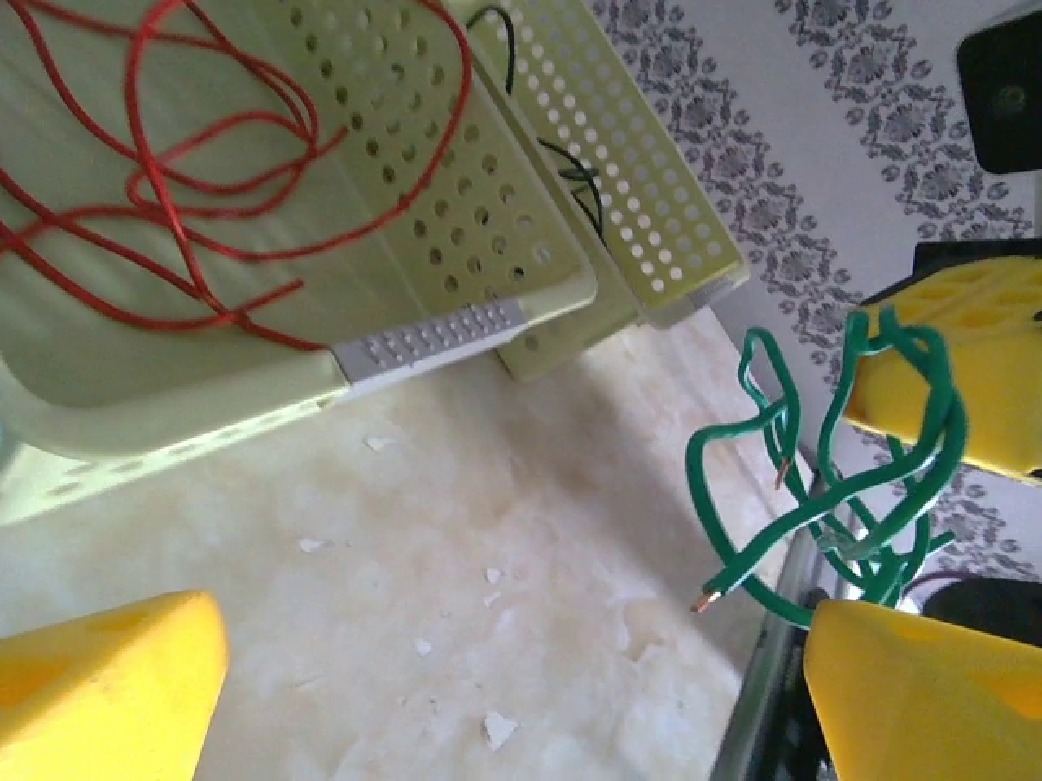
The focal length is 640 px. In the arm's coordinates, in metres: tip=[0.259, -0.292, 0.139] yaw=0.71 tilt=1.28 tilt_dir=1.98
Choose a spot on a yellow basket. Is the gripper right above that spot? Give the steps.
Yellow basket: pixel (385, 308)
Going straight down, the gripper lands at: (180, 751)
Gap right in the picture ≈ 0.026 m
Gap up in the picture ≈ 0.178 m
Picture right, in the arm's axes = (cos(yaw), sin(yaw)) = (cos(0.71), sin(0.71)) = (0.758, 0.652)
Picture up, in the arm's axes = (-sin(yaw), cos(yaw)) = (-0.652, 0.758)
Move = gap right × picture right + gap up × picture up = 0.026 × (0.758, 0.652) + 0.178 × (-0.652, 0.758) = (-0.096, 0.152) m
Goal = tip + move = (0.259, -0.292) + (-0.096, 0.152) = (0.163, -0.140) m
Distance to move = √((-0.096)² + 0.152²) = 0.180 m
Lined up (within 0.02 m)? 0.180 ≥ 0.02, so no
